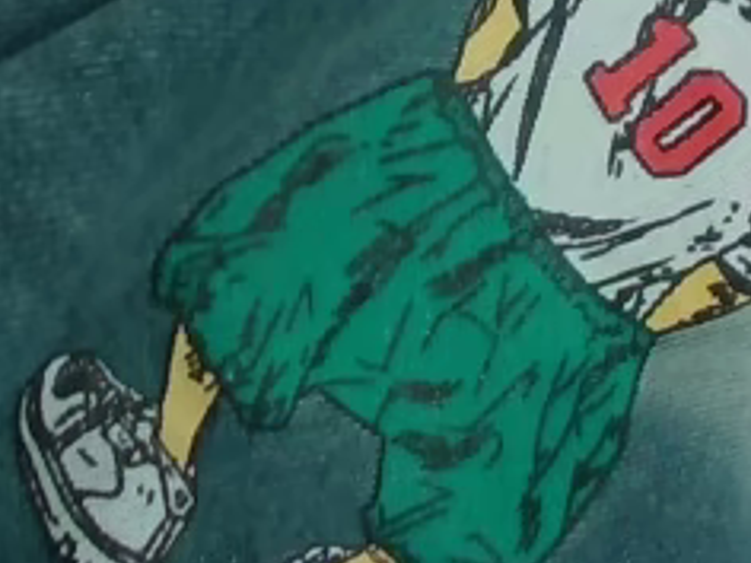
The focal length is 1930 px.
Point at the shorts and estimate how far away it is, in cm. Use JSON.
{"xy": [377, 271], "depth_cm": 22.5}
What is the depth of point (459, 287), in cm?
23.1
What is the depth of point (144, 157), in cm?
18.7
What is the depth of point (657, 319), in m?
0.246
